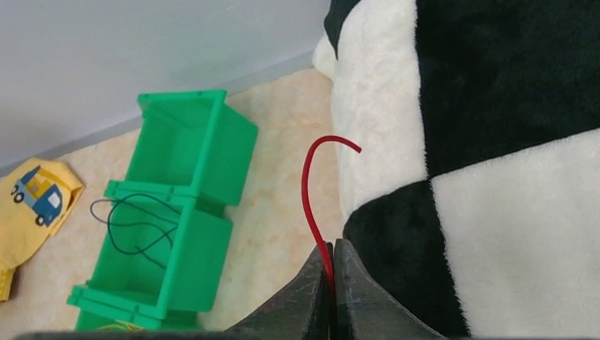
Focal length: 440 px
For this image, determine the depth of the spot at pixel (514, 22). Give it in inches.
8.1

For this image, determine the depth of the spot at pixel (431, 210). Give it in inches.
8.1

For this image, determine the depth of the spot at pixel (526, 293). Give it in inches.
6.5

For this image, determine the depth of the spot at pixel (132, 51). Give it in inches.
22.5

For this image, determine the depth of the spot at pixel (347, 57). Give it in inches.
11.6

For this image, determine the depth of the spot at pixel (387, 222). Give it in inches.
8.7

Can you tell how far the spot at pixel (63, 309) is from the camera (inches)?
24.2

